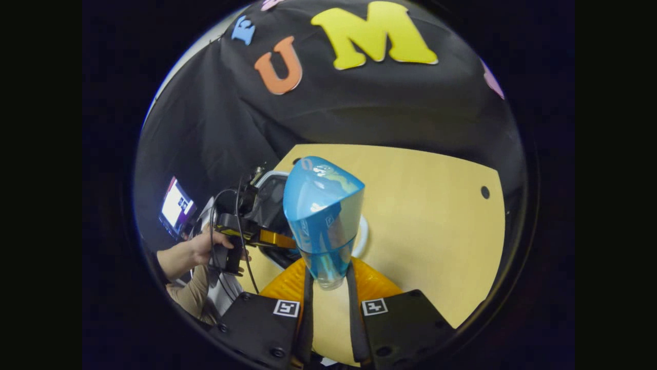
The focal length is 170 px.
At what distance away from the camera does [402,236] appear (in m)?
0.377

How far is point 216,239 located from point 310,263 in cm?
26.6

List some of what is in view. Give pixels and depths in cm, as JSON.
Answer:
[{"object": "blue bottle", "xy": [322, 216], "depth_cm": 5.7}, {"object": "wooden table", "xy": [436, 216], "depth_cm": 36.1}]

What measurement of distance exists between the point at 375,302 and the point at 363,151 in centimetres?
63.2

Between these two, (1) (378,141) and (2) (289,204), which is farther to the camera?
(1) (378,141)

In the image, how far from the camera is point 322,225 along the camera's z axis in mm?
60

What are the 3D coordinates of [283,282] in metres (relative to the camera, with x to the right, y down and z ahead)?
(-0.026, 0.058, 0.091)

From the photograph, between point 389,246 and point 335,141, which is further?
point 335,141

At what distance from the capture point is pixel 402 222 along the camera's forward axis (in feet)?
1.306

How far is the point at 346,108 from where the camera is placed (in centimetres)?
55.9

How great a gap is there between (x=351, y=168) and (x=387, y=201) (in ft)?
0.685

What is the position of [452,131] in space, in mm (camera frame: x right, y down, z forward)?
(436, -267, 409)

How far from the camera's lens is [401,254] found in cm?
35.1

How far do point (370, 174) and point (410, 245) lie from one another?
0.293 meters

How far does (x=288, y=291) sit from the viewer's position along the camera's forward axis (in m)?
0.082

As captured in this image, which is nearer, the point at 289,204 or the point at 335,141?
the point at 289,204

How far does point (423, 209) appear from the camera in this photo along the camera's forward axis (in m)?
0.389

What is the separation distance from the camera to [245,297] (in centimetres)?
6.5
